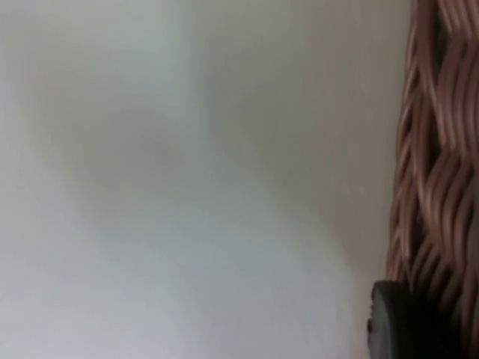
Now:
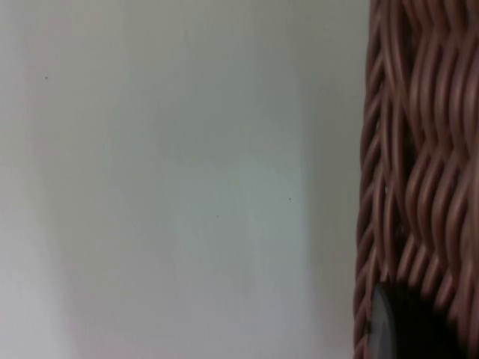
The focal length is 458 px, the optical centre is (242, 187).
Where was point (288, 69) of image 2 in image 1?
out of view
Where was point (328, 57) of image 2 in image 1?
out of view
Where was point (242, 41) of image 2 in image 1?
out of view
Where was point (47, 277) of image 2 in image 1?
out of view
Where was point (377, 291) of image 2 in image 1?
on the gripper
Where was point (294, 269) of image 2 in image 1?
out of view
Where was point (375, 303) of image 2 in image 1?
on the gripper
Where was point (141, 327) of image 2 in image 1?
out of view
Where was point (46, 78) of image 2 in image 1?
out of view
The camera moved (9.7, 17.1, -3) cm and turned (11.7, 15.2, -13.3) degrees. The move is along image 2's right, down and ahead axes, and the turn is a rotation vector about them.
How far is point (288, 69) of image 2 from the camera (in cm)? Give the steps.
Same point in image 1: out of view, so can't triangulate
Depth ≈ 23.4 cm
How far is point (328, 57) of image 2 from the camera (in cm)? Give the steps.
Same point in image 1: out of view, so can't triangulate
Depth ≈ 24.3 cm
